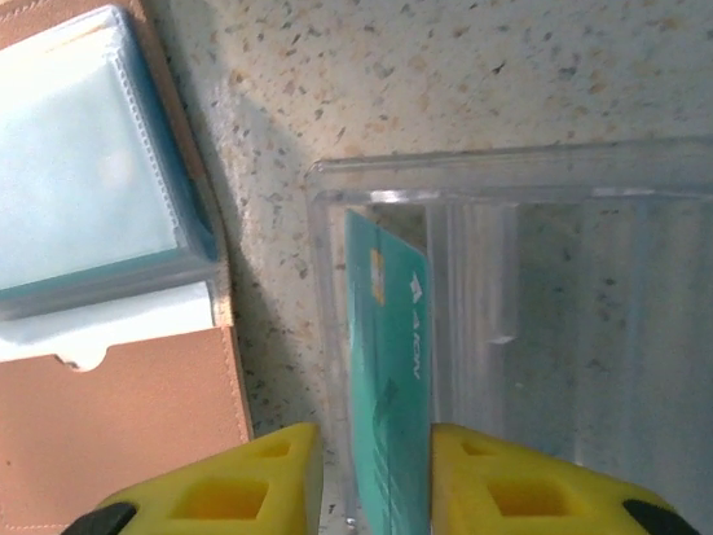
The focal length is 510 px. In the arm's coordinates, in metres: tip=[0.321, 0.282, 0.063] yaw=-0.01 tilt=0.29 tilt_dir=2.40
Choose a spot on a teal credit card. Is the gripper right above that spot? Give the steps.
Teal credit card: at (391, 373)
Going straight down, the gripper lands at: (375, 444)
Offset right in the picture ≈ 0.003 m
Offset up in the picture ≈ 0.014 m
Picture right, in the arm's axes = (cos(yaw), sin(yaw)) = (cos(-0.01), sin(-0.01)) = (1.000, -0.010)
Picture up, in the arm's axes = (-sin(yaw), cos(yaw)) = (0.010, 1.000)
Move = offset right × picture right + offset up × picture up = 0.003 × (1.000, -0.010) + 0.014 × (0.010, 1.000) = (0.003, 0.014) m
Goal = tip + move = (0.321, 0.282) + (0.003, 0.014) = (0.324, 0.296) m
Distance to move = √(0.003² + 0.014²) = 0.014 m
Lined up (within 0.02 m)? 0.014 < 0.02, so yes
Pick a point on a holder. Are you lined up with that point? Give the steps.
Holder: at (108, 437)
Going straight down, the gripper lands at: (375, 444)
Offset right in the picture ≈ -0.091 m
Offset up in the picture ≈ -0.034 m
Picture right, in the arm's axes = (cos(yaw), sin(yaw)) = (cos(-0.01), sin(-0.01)) = (1.000, -0.010)
Picture up, in the arm's axes = (-sin(yaw), cos(yaw)) = (0.010, 1.000)
Move = offset right × picture right + offset up × picture up = -0.091 × (1.000, -0.010) + (-0.034) × (0.010, 1.000) = (-0.091, -0.033) m
Goal = tip + move = (0.321, 0.282) + (-0.091, -0.033) = (0.230, 0.249) m
Distance to move = √((-0.091)² + (-0.033)²) = 0.097 m
Lined up (within 0.02 m)? 0.097 ≥ 0.02, so no
